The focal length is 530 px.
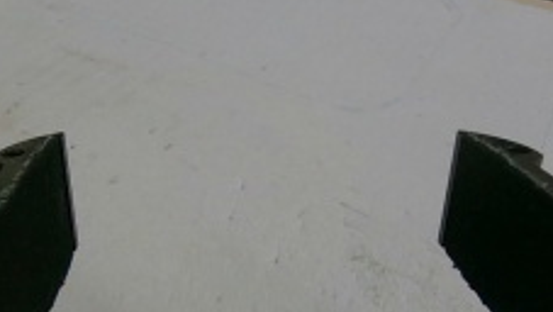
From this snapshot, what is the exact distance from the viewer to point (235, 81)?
0.956ft

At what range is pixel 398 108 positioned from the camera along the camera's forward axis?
0.285 m

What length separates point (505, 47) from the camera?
1.140ft

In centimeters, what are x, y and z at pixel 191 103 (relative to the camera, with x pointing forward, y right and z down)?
(27.2, -4.4, -2.7)

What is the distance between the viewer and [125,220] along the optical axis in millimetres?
205

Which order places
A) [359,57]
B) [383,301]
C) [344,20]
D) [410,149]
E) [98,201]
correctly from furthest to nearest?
[344,20]
[359,57]
[410,149]
[98,201]
[383,301]

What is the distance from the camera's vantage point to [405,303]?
19.0cm

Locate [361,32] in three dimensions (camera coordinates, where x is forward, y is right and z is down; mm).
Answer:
(347, 52, -76)

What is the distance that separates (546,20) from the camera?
383 mm

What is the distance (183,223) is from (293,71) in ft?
0.423

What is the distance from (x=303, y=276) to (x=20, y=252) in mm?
125

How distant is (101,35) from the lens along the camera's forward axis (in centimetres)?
31.9

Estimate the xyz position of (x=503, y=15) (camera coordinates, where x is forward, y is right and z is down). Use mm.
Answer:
(383, 151, -93)

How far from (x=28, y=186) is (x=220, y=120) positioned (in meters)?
0.175

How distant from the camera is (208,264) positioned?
0.194 meters

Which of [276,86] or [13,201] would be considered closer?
[13,201]

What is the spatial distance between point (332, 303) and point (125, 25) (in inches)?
8.95

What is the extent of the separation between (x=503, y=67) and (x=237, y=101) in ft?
0.528

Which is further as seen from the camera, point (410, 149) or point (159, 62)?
point (159, 62)

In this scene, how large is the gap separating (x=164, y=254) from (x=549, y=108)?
0.220 metres

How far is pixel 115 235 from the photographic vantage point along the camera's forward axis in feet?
0.653

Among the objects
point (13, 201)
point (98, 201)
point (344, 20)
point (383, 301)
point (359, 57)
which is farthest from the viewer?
point (344, 20)

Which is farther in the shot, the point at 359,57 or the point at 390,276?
the point at 359,57
